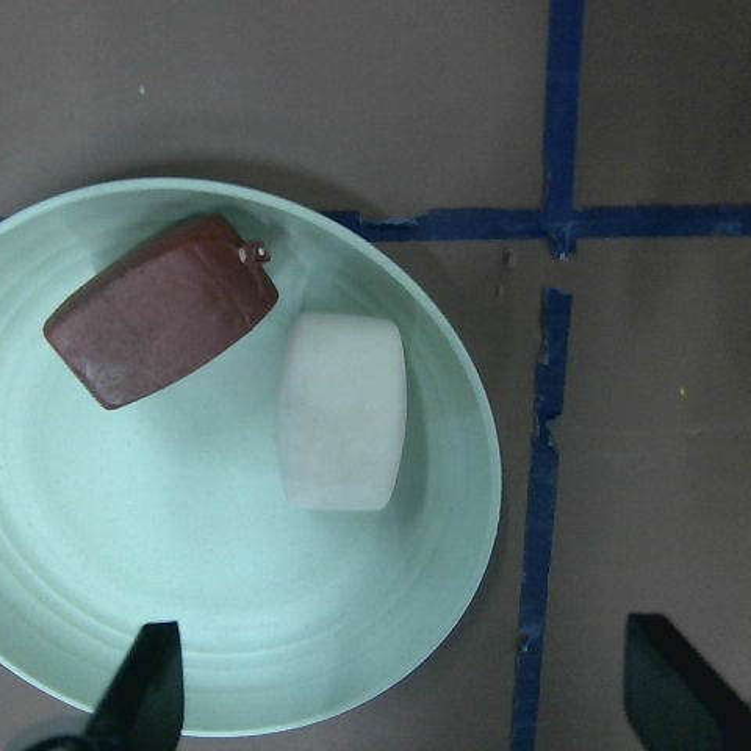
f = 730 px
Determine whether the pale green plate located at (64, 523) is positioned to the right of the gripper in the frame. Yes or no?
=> no
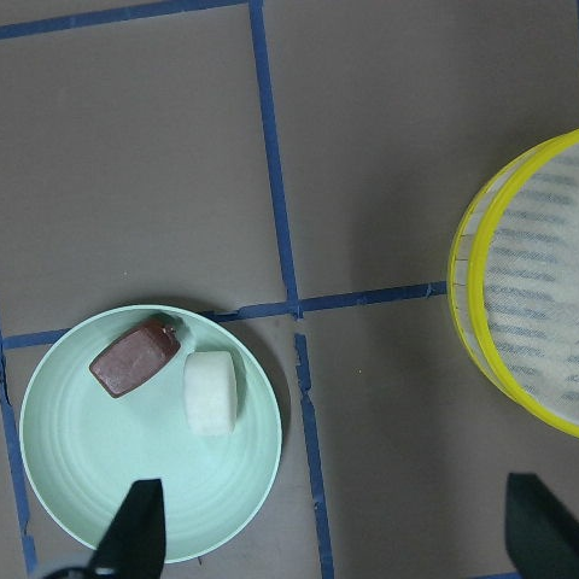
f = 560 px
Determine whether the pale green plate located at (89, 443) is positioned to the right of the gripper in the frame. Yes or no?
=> no
